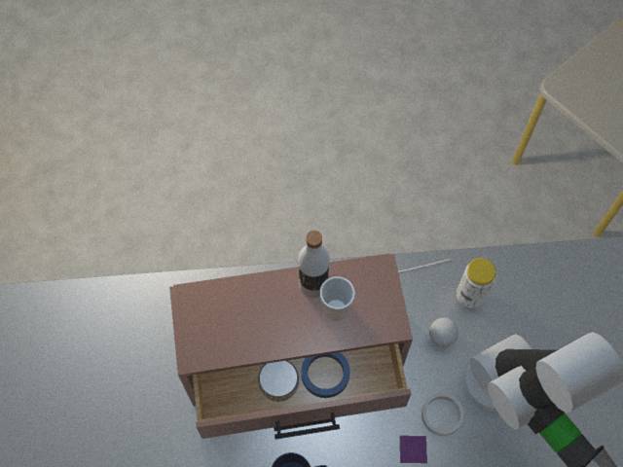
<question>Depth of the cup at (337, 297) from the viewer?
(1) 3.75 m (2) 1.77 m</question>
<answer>(2) 1.77 m</answer>
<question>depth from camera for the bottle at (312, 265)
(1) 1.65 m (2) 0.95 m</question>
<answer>(1) 1.65 m</answer>
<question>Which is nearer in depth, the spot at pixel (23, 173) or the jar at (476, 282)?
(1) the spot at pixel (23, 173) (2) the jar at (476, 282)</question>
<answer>(2) the jar at (476, 282)</answer>
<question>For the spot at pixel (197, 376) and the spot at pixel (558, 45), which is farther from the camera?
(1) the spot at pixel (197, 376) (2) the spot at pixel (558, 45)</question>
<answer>(2) the spot at pixel (558, 45)</answer>
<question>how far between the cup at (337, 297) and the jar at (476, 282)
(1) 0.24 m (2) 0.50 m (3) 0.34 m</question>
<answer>(3) 0.34 m</answer>
